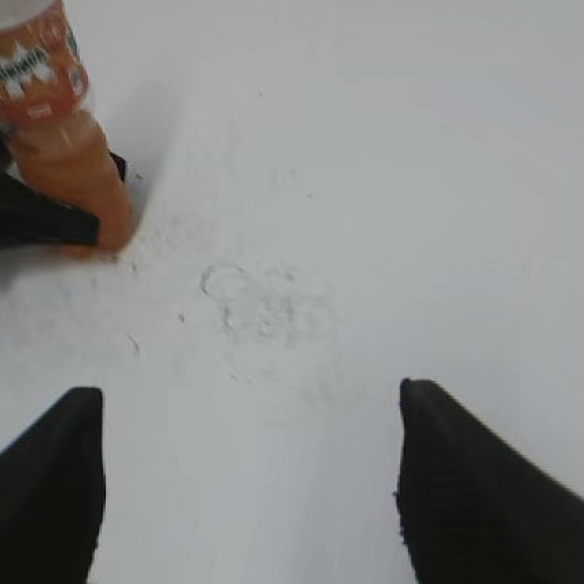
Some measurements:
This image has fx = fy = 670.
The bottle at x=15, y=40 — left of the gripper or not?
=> yes
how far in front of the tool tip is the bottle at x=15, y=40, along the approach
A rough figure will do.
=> 27 cm
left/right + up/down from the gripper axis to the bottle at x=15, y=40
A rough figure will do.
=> 11 cm left / 5 cm up
